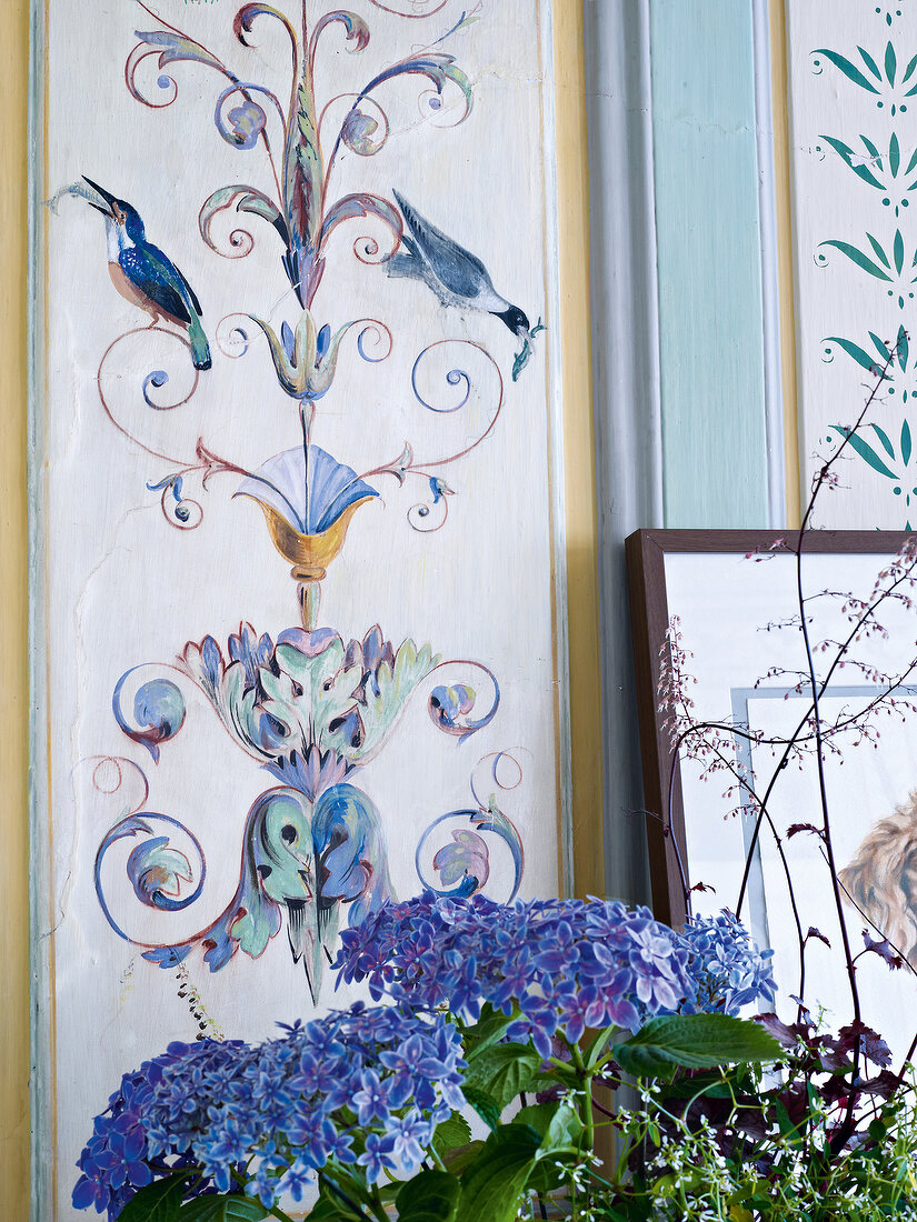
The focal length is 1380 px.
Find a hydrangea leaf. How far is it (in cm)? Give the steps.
Pixel: (695, 1043)
Endpoints: (615, 1050), (774, 1039)
Size in pixels = √((774 - 615)² + (1050 - 1039)²) = 159 px
Physical size ≈ 8.6 cm
Distance = focal length × physical size / size in pixels = 1380 × 8.6 / 159 = 74.6 cm
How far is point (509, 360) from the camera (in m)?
1.094
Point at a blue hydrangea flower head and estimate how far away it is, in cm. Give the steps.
Pixel: (521, 961)
Endpoints: (342, 949), (687, 973)
Size in pixels = √((687 - 342)² + (973 - 949)²) = 346 px
Physical size ≈ 17.9 cm
Distance = focal length × physical size / size in pixels = 1380 × 17.9 / 346 = 71.4 cm
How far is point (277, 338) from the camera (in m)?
1.070
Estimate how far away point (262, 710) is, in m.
1.048
